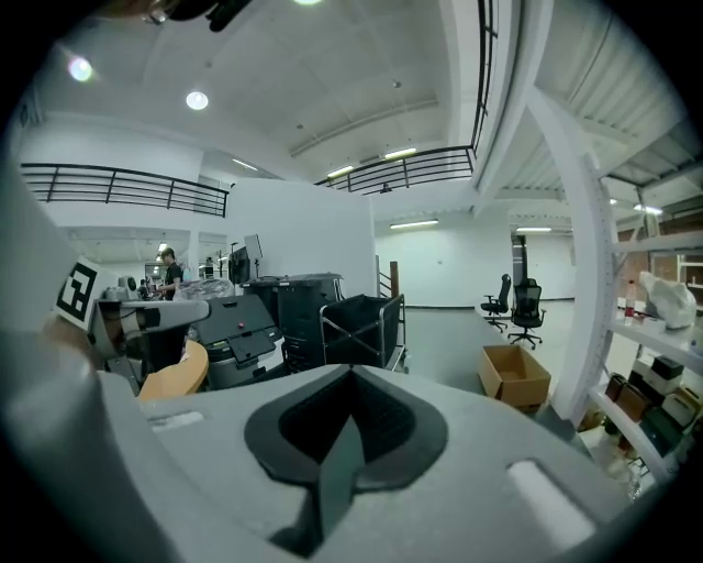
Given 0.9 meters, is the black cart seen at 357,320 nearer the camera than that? nope
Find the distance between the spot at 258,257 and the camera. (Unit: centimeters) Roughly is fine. 249 centimeters
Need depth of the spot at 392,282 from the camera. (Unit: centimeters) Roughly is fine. 337 centimeters
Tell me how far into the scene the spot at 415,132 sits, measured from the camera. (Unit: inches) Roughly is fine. 166 inches
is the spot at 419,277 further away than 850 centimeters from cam nope
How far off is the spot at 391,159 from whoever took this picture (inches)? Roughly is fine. 129 inches
